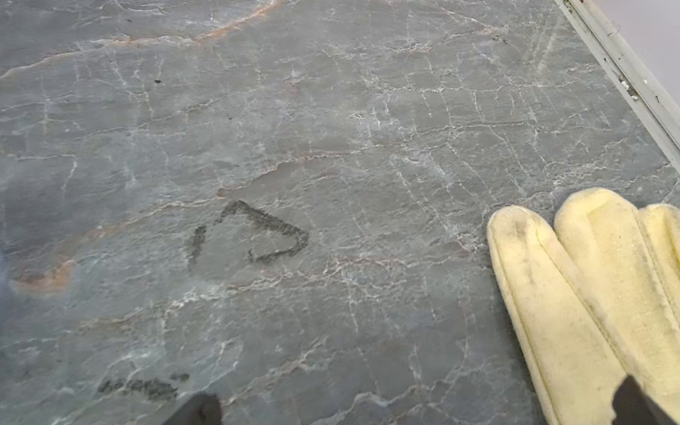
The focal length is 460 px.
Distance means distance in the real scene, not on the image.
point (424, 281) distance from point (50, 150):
188 mm
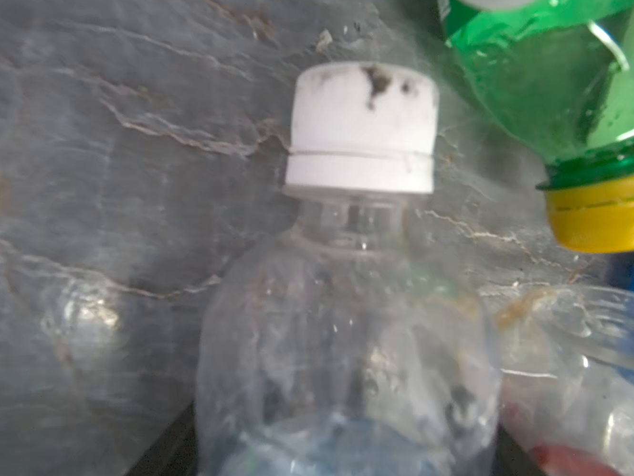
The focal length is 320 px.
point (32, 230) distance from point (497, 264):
146 mm
